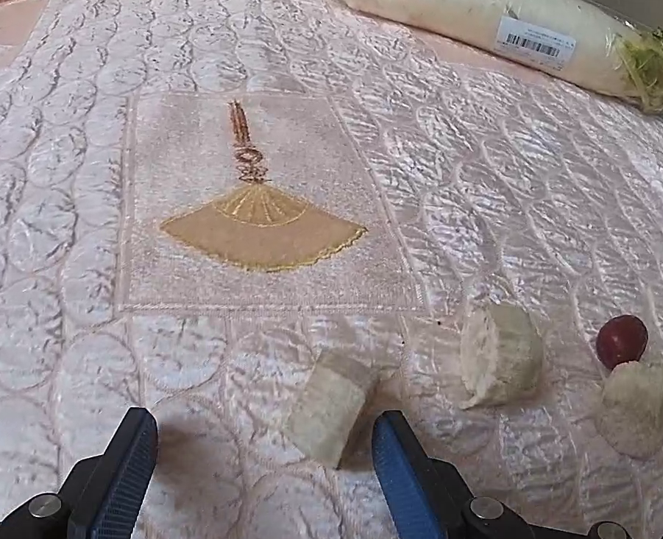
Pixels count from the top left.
Out of point (294, 244) and point (396, 54), which is closer in? Tell me briefly.
Answer:
Between point (294, 244) and point (396, 54), the one closer to the camera is point (294, 244).
In terms of distance to the camera, which is greater: point (304, 14) or point (69, 272)? Tell me briefly.
Answer:
Of point (304, 14) and point (69, 272), the camera is farther from point (304, 14).
From the camera, how far is point (149, 233)? I need it in cm. Tell me briefly.
Answer:
Measured from the camera, point (149, 233) is 15.7 centimetres away.
Range to point (266, 215)? I need it in cm. Tell me briefly.
Answer:
In this image, the depth of point (266, 215) is roughly 17.1 centimetres.
I want to know how far point (282, 157) is from the camera. I need it in cm. Tell me briefly.
Answer:
The distance between the lens and point (282, 157) is 19.3 centimetres.
What's the as-the-crow-flies distance from point (69, 272) to point (282, 157)? I need it in cm. Tell me briefly.
Answer:
Point (69, 272) and point (282, 157) sit about 10.1 centimetres from each other.
Give an estimate of the distance between point (149, 233) and point (294, 244). I need it in cm. Tell me briefly.
Answer:
The distance of point (149, 233) from point (294, 244) is about 5.4 centimetres.
